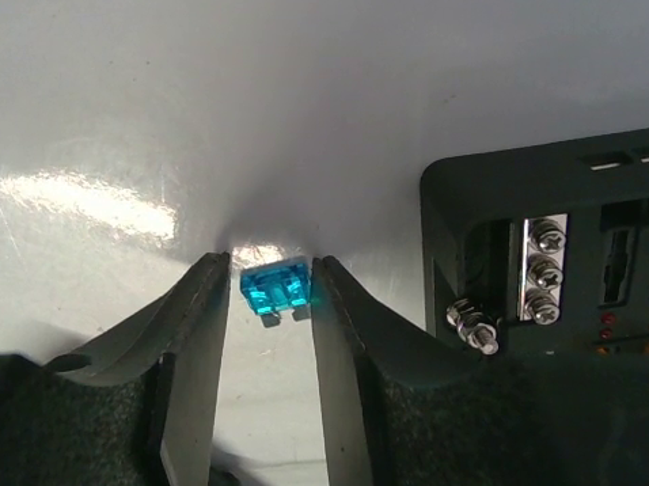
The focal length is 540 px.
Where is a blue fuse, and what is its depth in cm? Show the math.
Position in the image: (276, 288)
Endpoints: (271, 263), (283, 311)
Size in pixels = sqrt((283 - 271)^2 + (311 - 263)^2) = 49 px
Real size: about 1.4 cm
Distance from the camera = focal length * real size / size in pixels = 540 * 1.4 / 49 = 15.4 cm
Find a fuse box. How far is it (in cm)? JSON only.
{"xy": [575, 259], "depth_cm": 12.3}
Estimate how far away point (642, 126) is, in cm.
13.6
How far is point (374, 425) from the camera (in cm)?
5.8
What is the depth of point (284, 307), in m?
0.15
